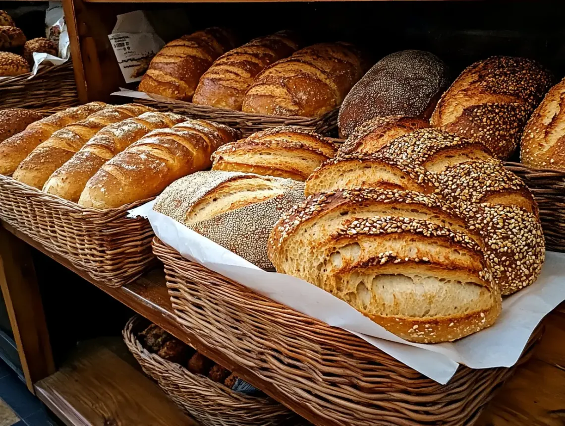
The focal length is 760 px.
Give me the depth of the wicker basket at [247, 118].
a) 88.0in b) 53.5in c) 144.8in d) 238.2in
b

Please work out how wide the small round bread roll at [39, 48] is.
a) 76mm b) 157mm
a

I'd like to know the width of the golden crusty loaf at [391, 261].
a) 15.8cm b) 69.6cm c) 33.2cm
a

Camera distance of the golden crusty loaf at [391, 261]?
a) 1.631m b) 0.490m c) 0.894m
c

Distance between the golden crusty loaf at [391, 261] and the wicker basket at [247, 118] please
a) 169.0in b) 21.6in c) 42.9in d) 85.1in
b

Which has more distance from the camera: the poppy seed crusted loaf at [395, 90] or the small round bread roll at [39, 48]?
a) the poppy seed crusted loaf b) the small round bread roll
b

